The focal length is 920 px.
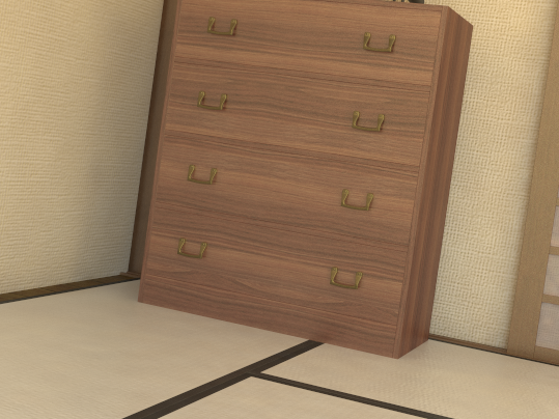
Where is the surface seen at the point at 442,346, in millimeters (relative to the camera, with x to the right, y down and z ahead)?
(598, 504, 3363)

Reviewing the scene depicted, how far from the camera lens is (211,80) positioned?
11.0ft

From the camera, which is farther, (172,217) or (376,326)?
(172,217)

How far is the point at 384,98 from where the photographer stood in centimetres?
308

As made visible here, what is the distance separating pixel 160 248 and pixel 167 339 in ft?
1.81

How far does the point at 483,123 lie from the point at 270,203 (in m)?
0.92

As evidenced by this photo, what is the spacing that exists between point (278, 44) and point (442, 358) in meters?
1.24

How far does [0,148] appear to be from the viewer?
3.25m

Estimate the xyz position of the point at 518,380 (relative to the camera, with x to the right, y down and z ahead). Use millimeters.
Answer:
(784, 562, 2999)

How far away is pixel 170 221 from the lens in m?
3.43

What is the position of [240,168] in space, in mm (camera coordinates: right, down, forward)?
(-139, -147, 3306)

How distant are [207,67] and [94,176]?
749mm

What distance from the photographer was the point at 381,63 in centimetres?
308

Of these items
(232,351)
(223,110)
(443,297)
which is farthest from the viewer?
(443,297)

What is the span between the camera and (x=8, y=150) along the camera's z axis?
329 cm

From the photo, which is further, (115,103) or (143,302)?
(115,103)

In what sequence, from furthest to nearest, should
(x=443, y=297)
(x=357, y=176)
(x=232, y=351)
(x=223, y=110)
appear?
1. (x=443, y=297)
2. (x=223, y=110)
3. (x=357, y=176)
4. (x=232, y=351)

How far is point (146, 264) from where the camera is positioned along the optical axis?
11.4 feet

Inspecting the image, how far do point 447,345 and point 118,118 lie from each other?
5.34ft

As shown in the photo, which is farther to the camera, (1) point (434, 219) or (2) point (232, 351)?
(1) point (434, 219)

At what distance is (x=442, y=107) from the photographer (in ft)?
10.2

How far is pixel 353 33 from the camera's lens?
312cm

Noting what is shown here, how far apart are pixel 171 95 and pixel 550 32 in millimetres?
1448
